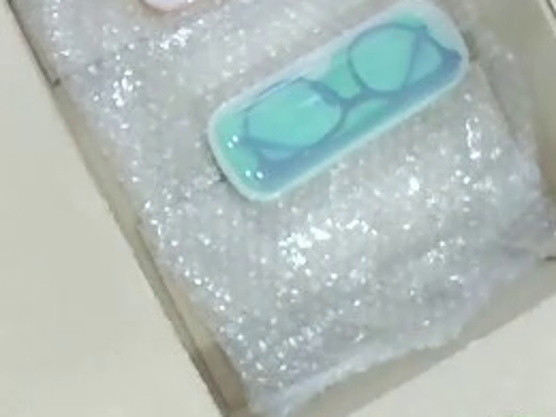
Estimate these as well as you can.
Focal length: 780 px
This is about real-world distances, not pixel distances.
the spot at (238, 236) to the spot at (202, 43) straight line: 12 cm.
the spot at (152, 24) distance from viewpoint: 44 cm.
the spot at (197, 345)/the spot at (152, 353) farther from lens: The spot at (197, 345).
